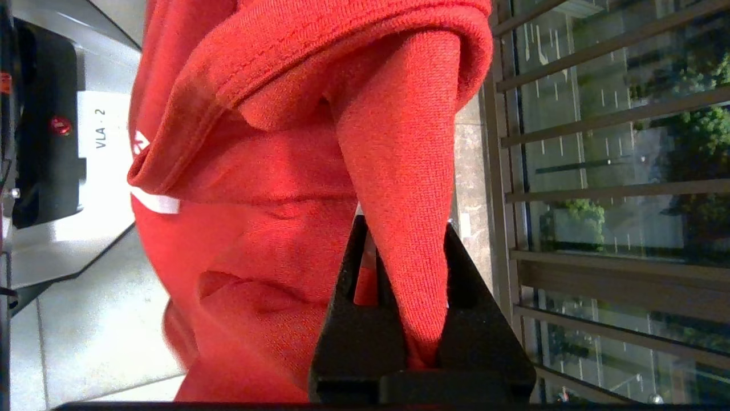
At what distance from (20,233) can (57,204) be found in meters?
0.056

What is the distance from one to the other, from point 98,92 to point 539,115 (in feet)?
2.739

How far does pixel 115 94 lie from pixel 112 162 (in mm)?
115

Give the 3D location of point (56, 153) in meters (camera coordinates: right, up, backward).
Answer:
(-0.462, 0.080, -0.539)

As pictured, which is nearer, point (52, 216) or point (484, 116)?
point (52, 216)

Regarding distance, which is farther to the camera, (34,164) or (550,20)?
(550,20)

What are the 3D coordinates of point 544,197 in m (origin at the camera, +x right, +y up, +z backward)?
(0.383, 0.021, -0.786)

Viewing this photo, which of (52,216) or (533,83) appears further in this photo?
(533,83)

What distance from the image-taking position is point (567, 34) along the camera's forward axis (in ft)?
2.400

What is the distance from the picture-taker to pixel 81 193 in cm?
54.5

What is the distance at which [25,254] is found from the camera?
1.604 ft

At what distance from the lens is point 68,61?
1.849 feet

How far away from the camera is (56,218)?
1.702 ft

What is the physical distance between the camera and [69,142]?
0.551 metres

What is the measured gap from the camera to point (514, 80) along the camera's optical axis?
0.825m

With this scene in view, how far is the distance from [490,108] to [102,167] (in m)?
0.786

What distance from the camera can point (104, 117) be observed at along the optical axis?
0.585 meters

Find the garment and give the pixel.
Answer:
(273, 171)
